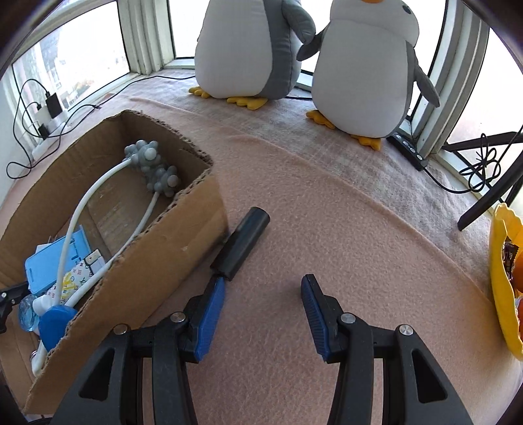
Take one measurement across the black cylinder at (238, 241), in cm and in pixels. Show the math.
Real size: about 1.6 cm
Endpoints: (230, 236), (251, 250)
Size in pixels = sqrt((251 - 230)^2 + (250 - 236)^2) = 25 px
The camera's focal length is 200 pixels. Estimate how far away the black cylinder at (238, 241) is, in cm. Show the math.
Distance = focal length * real size / size in pixels = 200 * 1.6 / 25 = 12.8 cm
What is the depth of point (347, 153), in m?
0.201
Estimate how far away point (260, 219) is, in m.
0.139
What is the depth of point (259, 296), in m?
0.124
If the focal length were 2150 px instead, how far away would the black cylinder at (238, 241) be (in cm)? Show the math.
Distance = focal length * real size / size in pixels = 2150 * 1.6 / 25 = 137.6 cm
